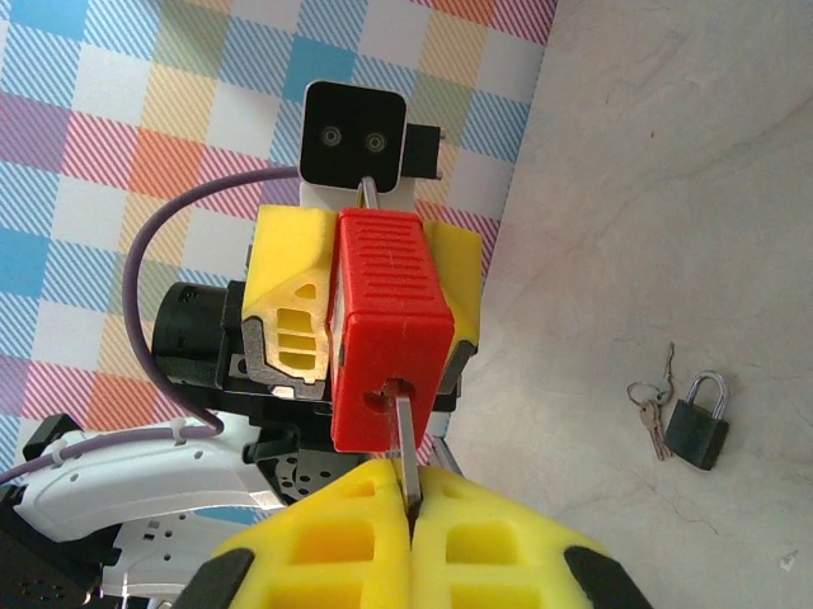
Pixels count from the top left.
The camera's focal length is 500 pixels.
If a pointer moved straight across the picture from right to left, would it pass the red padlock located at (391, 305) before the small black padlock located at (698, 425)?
no

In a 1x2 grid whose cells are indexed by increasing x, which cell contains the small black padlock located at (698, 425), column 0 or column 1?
column 1

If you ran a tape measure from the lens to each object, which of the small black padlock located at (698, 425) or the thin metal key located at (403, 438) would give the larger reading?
the small black padlock

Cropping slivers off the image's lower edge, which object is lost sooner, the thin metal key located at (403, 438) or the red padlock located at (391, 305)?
the thin metal key

